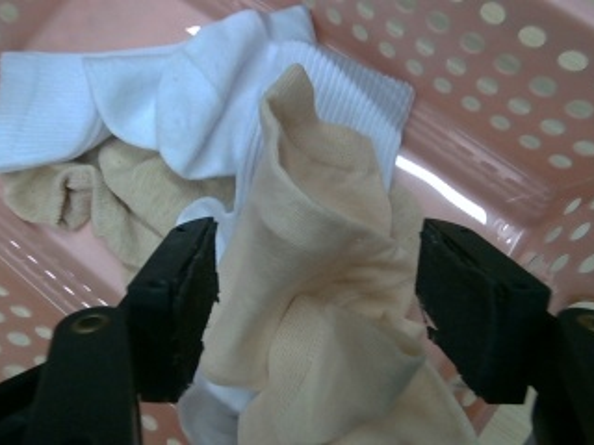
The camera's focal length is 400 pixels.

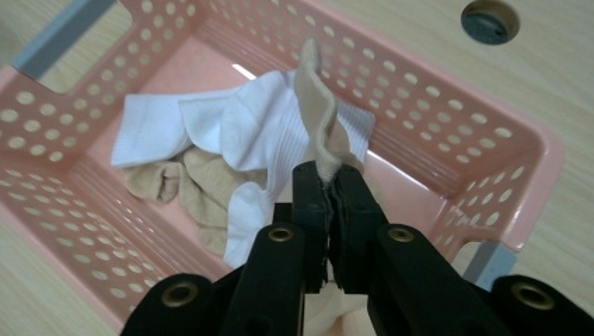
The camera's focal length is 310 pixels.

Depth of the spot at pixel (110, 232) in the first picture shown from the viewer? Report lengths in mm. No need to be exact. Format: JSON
{"value_mm": 179}
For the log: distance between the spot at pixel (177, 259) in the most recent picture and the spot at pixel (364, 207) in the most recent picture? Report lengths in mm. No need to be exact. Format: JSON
{"value_mm": 197}
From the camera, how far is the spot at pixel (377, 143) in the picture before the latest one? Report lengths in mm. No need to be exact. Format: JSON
{"value_mm": 189}
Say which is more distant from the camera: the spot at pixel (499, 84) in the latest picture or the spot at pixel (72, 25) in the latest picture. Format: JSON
{"value": "spot at pixel (499, 84) in the latest picture"}
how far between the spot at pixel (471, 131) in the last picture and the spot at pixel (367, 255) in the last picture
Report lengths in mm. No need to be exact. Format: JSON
{"value_mm": 149}
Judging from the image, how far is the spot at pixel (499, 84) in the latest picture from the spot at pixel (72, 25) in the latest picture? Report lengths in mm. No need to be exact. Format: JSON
{"value_mm": 323}
